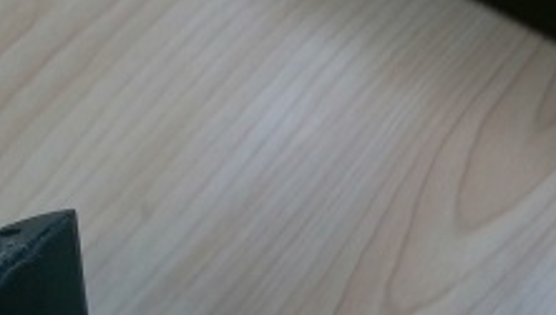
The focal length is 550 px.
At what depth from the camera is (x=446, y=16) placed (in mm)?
167

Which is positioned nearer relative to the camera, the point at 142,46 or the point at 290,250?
the point at 290,250

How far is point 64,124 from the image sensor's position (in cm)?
14.6

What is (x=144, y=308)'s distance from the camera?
0.389 feet

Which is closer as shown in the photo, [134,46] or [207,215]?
[207,215]

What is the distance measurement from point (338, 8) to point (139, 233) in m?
0.090

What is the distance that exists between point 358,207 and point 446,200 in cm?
2.2

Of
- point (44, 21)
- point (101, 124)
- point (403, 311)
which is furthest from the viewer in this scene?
point (44, 21)

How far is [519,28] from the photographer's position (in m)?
0.164

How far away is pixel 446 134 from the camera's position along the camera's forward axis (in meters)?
0.143

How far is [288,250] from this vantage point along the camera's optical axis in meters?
0.126

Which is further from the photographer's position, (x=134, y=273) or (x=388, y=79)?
(x=388, y=79)

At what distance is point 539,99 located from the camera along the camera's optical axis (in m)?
0.150

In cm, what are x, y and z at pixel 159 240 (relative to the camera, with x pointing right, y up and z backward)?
(-2.8, -2.0, -12.7)

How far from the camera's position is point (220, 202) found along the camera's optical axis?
0.436 feet

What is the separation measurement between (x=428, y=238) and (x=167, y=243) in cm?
6.2

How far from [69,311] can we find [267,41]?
0.335 ft

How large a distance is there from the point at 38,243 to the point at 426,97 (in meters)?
0.108

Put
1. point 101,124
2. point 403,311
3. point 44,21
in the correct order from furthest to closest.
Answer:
point 44,21, point 101,124, point 403,311

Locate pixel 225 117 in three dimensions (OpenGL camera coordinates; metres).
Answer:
(-0.014, 0.010, -0.147)

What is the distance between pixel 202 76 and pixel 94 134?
33 mm

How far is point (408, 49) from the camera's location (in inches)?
6.30

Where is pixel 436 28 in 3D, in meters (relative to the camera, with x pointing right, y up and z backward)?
(0.047, 0.037, -0.164)
